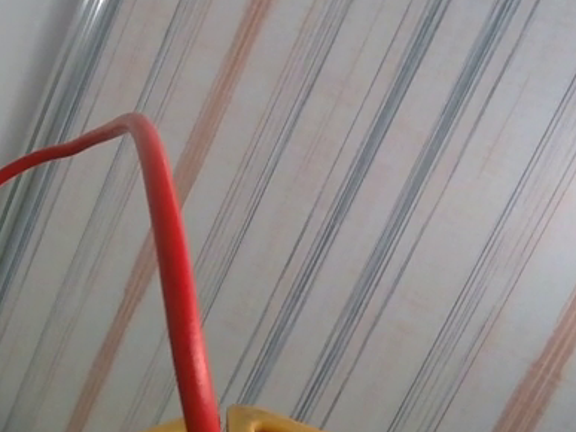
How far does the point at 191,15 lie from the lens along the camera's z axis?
84.4 centimetres

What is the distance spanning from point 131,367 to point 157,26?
517 mm

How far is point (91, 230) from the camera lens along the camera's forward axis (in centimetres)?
88.2

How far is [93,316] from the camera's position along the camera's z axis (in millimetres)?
877

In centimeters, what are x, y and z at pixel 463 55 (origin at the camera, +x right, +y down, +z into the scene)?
(21.5, -19.8, 75.0)

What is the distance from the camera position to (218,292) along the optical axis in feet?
2.707

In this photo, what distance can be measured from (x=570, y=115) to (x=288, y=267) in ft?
1.269

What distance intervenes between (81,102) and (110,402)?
47.3cm

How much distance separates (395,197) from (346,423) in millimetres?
303

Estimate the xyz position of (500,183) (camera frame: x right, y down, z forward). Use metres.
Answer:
(0.255, -0.039, 0.737)

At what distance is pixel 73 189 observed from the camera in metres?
0.891

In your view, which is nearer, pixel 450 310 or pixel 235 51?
pixel 450 310

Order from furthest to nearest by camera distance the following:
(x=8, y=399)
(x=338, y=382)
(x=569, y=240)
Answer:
(x=8, y=399)
(x=338, y=382)
(x=569, y=240)

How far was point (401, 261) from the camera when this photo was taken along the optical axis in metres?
0.764

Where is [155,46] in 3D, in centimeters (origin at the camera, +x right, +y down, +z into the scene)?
(-19.9, -25.4, 85.7)

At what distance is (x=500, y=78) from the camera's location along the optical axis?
73.9 centimetres

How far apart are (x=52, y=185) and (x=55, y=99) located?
0.452 ft

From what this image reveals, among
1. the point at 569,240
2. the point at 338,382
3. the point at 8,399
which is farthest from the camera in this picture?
the point at 8,399

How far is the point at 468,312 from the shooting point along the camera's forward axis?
0.743 meters

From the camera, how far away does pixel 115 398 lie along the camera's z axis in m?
0.861

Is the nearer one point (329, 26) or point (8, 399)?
point (329, 26)

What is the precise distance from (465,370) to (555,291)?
0.141 meters

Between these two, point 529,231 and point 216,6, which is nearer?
point 529,231
